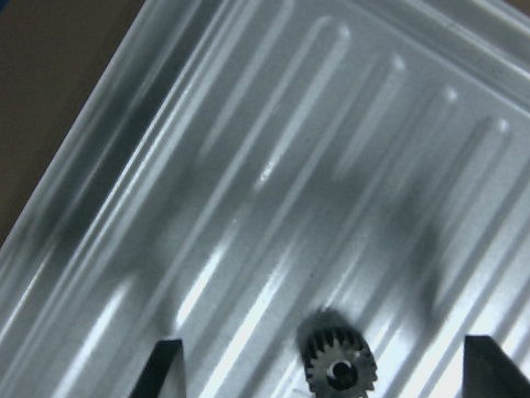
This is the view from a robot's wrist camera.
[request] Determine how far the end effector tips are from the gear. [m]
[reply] 0.009 metres
